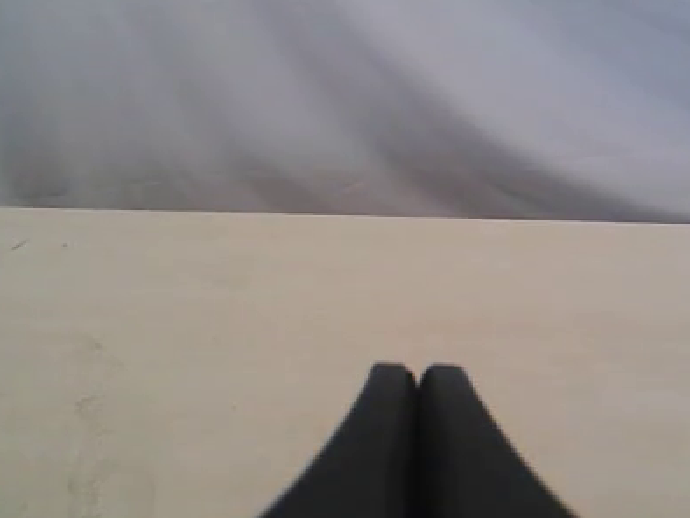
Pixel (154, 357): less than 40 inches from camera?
yes
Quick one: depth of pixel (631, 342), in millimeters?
513 millimeters
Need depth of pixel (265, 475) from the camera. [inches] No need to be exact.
17 inches
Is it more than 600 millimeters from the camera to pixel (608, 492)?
no
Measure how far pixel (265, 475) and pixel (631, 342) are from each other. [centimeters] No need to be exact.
23 centimeters
